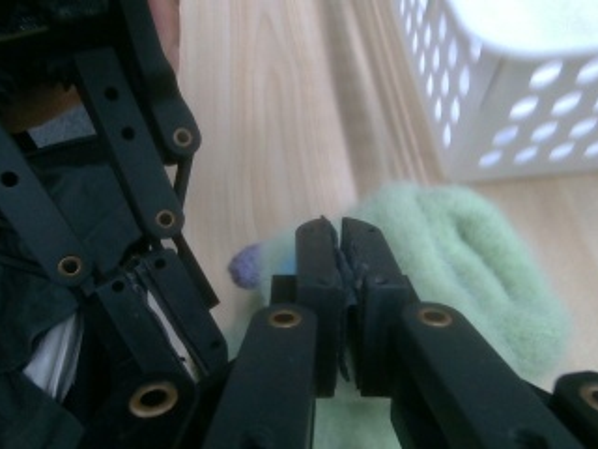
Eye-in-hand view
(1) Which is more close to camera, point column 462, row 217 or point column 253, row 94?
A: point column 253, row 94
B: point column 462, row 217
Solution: B: point column 462, row 217
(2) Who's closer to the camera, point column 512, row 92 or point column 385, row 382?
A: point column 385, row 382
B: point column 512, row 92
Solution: A: point column 385, row 382
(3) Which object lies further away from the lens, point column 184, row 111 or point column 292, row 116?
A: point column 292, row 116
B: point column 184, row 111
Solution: A: point column 292, row 116
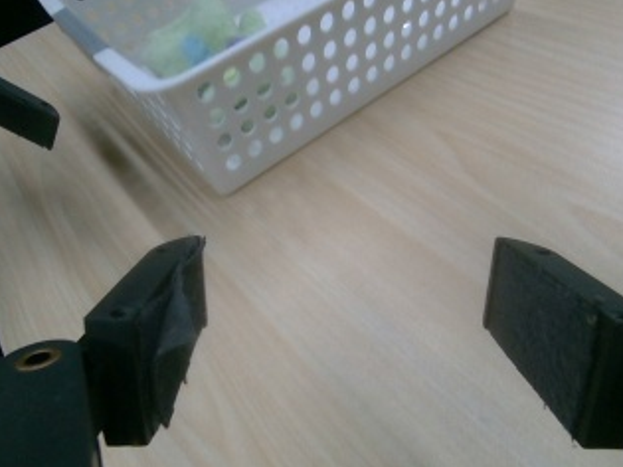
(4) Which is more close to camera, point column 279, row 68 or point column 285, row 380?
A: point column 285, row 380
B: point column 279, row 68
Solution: A: point column 285, row 380
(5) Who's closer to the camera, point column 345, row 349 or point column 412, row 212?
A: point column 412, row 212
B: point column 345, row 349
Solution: B: point column 345, row 349
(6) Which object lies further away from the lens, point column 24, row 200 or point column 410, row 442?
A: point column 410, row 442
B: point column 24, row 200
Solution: B: point column 24, row 200
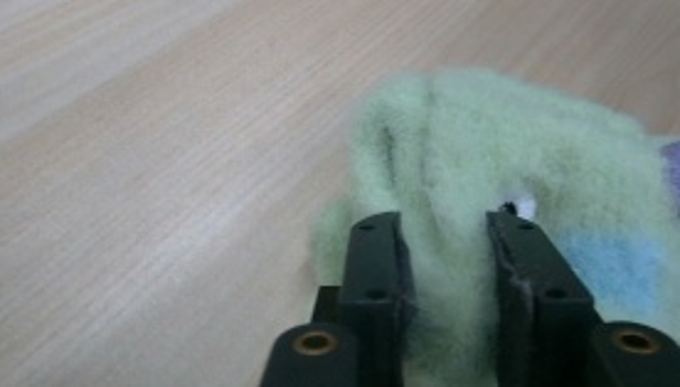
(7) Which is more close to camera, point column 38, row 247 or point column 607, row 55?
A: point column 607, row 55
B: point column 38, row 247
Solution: B: point column 38, row 247
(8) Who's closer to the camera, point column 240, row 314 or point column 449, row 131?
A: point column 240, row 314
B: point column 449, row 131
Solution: B: point column 449, row 131
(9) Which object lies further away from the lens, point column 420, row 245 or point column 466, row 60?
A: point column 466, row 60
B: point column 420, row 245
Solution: A: point column 466, row 60
